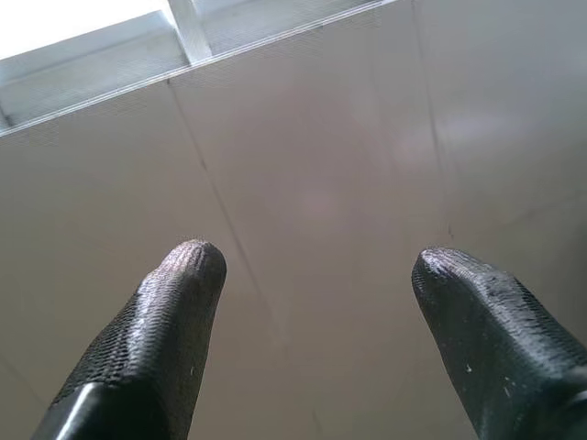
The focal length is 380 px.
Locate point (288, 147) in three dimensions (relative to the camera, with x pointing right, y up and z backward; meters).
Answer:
(-0.007, 0.056, -0.289)

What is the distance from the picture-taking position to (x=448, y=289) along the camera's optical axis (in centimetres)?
8.4

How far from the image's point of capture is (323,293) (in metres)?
0.347

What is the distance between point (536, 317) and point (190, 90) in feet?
0.808

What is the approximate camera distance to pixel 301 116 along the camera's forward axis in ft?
0.930

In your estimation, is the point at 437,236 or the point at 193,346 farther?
the point at 437,236

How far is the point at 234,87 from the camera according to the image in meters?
0.262

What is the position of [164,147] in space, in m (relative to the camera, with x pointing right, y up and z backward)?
(-0.093, 0.051, -0.262)

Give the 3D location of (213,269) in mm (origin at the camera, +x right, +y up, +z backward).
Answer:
(-21, -12, -92)

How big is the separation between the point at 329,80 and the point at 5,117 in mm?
237

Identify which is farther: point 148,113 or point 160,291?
point 148,113

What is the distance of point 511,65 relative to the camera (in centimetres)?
32.6

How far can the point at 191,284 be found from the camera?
78mm

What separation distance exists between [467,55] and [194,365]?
32.8 centimetres

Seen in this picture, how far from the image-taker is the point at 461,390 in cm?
7.8

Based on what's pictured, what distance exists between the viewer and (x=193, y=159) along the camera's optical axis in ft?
0.889

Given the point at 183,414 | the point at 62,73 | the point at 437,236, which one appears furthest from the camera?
the point at 437,236

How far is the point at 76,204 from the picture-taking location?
0.258m

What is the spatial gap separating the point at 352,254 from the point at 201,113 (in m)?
0.179

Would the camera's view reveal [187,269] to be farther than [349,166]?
No

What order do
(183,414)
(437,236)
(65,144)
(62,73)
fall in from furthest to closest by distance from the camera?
(437,236) → (62,73) → (65,144) → (183,414)

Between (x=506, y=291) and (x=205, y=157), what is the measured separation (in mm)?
236

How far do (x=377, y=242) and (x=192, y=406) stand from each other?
28.8 cm
